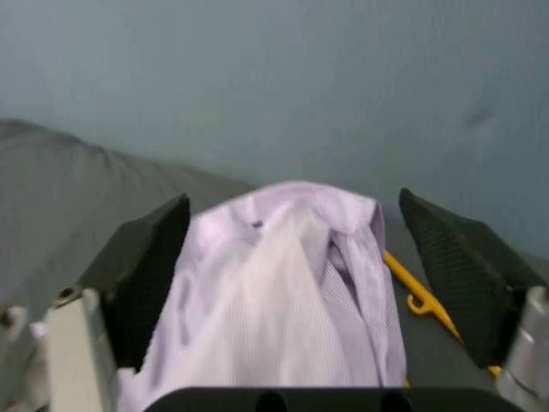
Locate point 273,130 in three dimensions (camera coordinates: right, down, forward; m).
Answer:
(0.004, -0.096, 0.469)

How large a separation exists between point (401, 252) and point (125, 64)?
1.820 feet

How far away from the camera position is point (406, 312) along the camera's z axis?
0.30 m

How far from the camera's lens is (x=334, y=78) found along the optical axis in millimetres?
399

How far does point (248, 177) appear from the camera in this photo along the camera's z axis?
529 mm

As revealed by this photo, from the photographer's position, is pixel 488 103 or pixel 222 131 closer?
pixel 488 103

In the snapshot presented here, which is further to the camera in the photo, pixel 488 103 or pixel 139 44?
pixel 139 44

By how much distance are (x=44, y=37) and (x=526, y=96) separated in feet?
2.81

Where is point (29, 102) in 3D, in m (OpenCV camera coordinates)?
(-0.626, -0.202, 0.719)

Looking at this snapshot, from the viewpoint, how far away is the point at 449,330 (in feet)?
0.94

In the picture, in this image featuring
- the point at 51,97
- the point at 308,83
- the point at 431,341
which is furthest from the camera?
the point at 51,97

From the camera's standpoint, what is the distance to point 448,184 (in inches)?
15.43

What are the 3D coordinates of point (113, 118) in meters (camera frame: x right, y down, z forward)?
(-0.353, -0.149, 0.623)

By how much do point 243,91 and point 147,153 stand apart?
28.7 cm

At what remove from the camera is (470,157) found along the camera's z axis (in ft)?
1.20

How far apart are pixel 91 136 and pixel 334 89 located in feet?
1.97

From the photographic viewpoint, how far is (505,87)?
1.069ft

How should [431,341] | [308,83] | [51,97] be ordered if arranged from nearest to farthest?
[431,341] < [308,83] < [51,97]

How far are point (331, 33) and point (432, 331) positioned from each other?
0.30 meters

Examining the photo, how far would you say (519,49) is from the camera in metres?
0.31

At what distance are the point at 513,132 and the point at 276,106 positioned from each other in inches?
12.38

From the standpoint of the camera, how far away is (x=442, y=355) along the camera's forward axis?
270 millimetres
